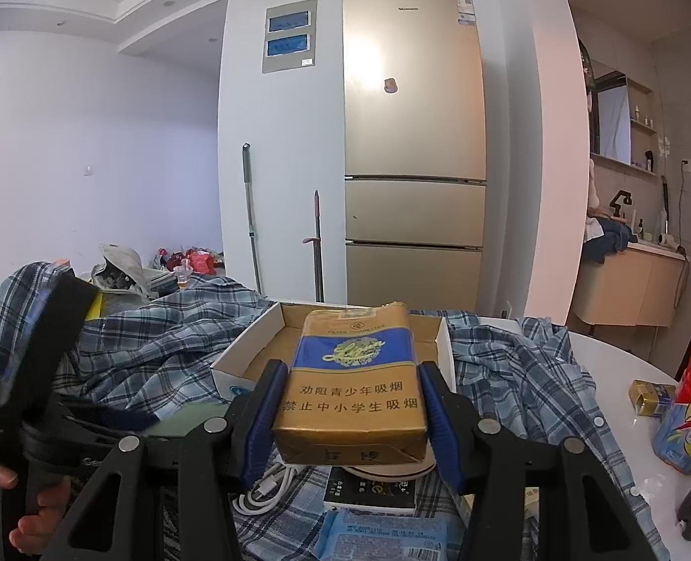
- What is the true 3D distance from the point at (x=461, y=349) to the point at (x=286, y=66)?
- ~70.3 in
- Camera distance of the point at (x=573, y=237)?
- ~39.9 in
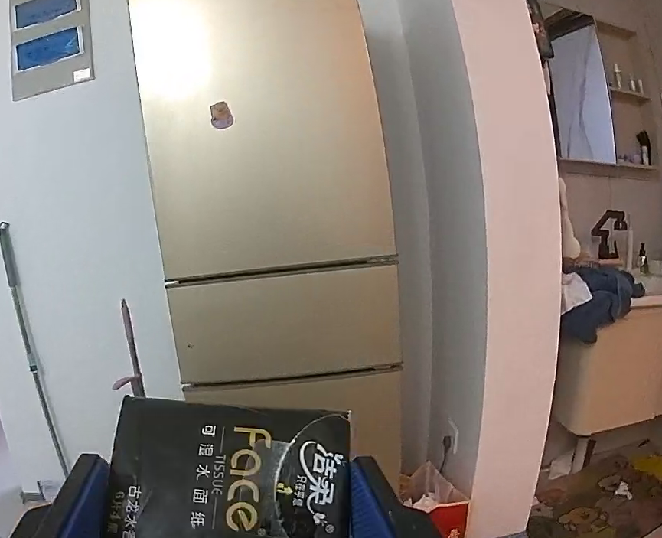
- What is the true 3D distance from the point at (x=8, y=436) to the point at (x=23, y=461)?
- ~5.0 in
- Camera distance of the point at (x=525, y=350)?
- ~47.5 in
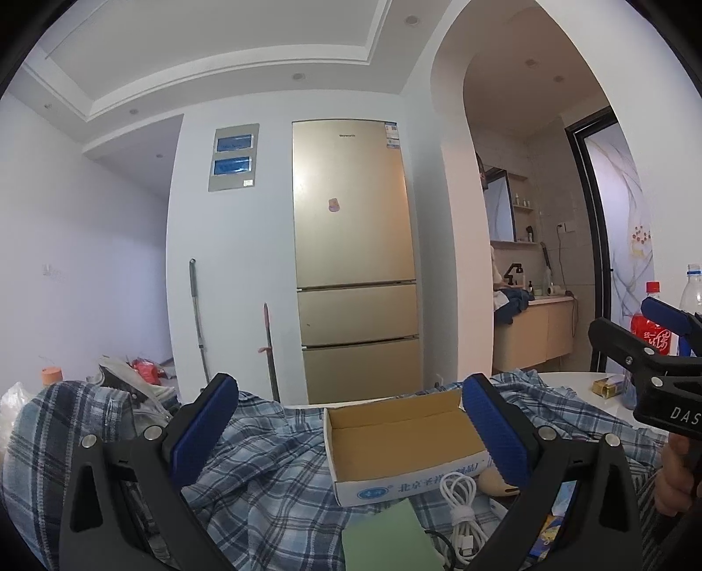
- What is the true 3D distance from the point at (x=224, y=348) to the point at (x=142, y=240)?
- ~93.9 in
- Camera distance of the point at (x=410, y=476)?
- ~8.8 in
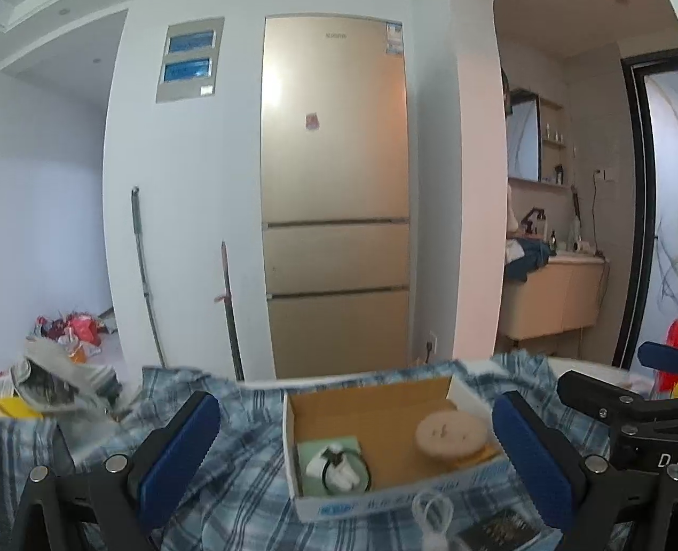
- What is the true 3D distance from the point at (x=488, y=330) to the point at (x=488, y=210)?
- ~21.9 in
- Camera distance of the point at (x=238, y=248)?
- ~62.4 in
